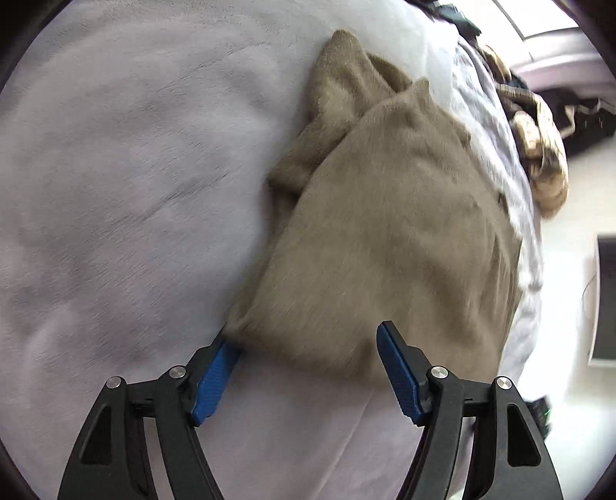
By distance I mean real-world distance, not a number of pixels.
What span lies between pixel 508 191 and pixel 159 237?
48.2 centimetres

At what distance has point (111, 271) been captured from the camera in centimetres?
7.9

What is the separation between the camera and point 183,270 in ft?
0.326

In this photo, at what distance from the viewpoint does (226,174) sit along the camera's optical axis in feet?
0.354

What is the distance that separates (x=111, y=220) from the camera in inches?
3.01

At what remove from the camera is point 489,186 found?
25.1 centimetres

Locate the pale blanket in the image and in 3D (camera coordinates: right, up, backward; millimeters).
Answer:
(116,173), at (-85, 38, -74)

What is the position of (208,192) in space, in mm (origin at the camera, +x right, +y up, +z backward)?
(-48, 32, -104)

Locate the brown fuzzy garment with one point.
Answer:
(389, 239)

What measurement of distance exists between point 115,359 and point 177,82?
0.138m

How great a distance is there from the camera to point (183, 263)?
0.099m

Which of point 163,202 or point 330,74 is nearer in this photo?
point 163,202

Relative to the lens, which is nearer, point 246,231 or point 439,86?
point 246,231

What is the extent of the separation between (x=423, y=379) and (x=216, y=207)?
0.116 m

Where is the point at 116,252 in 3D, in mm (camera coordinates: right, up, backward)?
(-85, 3, -80)

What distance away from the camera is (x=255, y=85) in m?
0.104

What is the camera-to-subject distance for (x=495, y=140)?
31.7 centimetres

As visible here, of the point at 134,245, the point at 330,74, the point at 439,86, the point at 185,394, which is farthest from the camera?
the point at 439,86

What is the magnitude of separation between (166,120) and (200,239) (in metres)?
0.062
